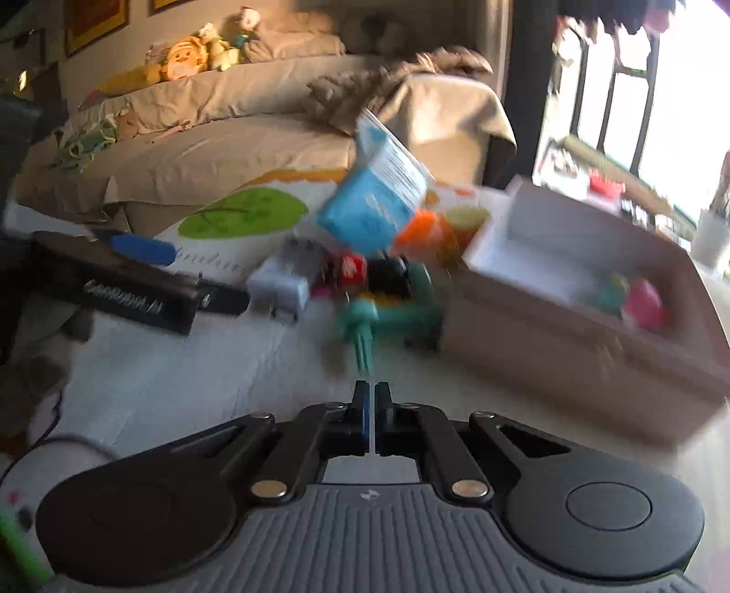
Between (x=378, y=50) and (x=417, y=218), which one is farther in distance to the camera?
(x=378, y=50)

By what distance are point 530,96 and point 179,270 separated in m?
1.394

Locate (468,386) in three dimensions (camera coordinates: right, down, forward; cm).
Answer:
(6.0, 4.7, 19.4)

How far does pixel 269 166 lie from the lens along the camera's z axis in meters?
0.906

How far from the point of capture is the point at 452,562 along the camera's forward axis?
38 mm

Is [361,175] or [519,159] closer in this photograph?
[361,175]

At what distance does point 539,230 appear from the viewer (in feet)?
1.070

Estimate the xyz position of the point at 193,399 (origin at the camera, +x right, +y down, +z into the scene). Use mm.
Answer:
(-105, 54, 180)

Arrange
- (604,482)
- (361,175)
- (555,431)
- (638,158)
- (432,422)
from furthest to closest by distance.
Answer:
1. (638,158)
2. (361,175)
3. (555,431)
4. (432,422)
5. (604,482)

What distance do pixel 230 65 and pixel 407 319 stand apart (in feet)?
5.361

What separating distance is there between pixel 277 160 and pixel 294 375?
2.850 ft

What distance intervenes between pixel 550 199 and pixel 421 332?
21.4 centimetres

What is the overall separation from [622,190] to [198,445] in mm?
3022

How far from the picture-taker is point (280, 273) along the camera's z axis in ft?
0.833

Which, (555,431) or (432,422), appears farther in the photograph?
(555,431)

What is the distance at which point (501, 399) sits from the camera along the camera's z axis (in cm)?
18.7

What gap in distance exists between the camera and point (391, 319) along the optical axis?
21.4 centimetres

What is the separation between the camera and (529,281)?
26.8 centimetres

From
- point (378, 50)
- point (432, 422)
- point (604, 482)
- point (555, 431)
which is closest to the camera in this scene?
point (604, 482)

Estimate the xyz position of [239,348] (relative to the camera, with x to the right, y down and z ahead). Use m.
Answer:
(-0.086, 0.027, 0.212)

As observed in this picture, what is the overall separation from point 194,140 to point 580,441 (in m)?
1.324

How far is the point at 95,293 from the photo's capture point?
0.380ft

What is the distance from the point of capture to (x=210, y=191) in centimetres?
94.7
